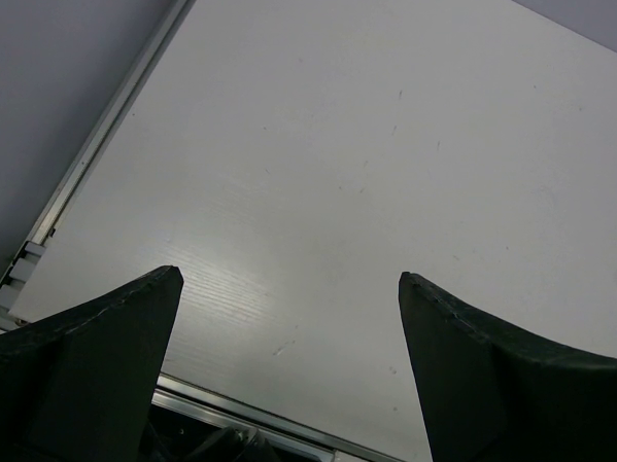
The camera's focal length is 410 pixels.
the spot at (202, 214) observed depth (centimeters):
44.3
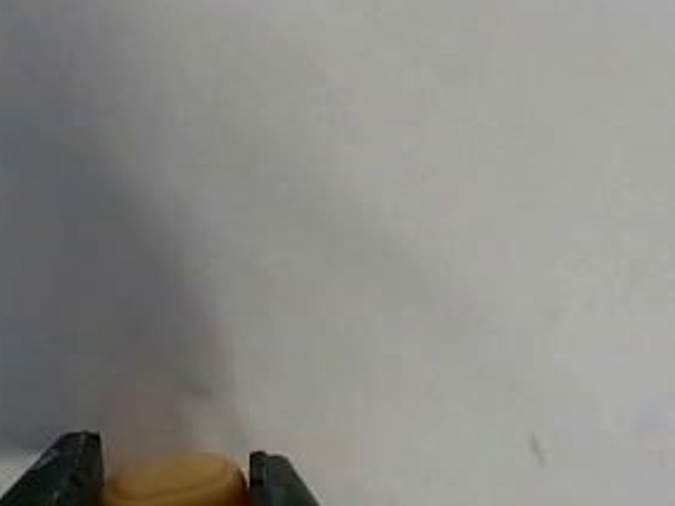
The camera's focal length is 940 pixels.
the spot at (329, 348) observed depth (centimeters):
16.2
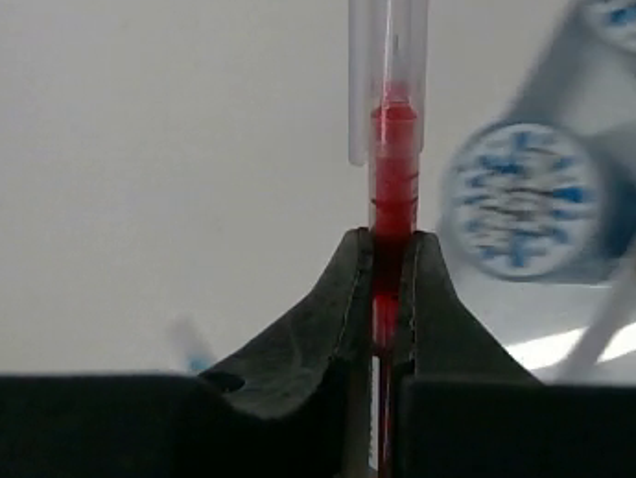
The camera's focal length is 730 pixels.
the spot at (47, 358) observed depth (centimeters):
53.5
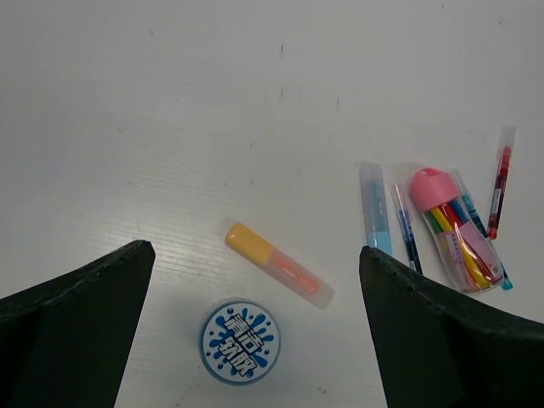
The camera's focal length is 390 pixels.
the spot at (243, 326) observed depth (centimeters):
29.0
